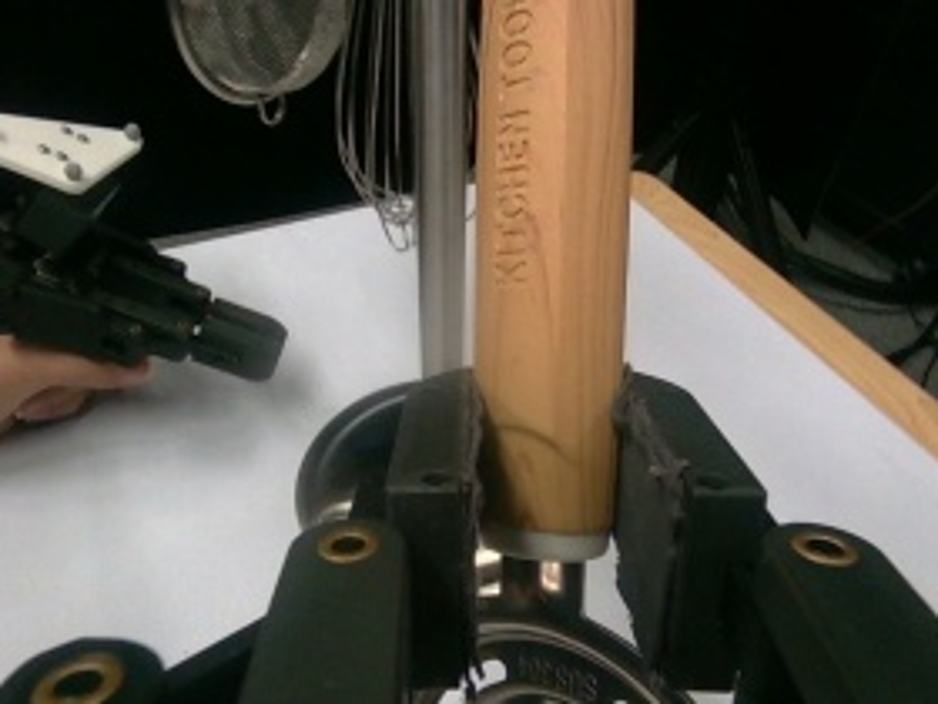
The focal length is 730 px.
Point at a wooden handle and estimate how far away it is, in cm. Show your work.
Location: (554, 95)
Edge pixels: (477, 279), (624, 279)
Size in pixels = 624 - 477 = 147 px
Actual size ≈ 2.0 cm
Distance = focal length * actual size / size in pixels = 730 * 2.0 / 147 = 9.9 cm
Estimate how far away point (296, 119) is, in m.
1.310
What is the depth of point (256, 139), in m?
1.306
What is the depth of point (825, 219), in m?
1.579
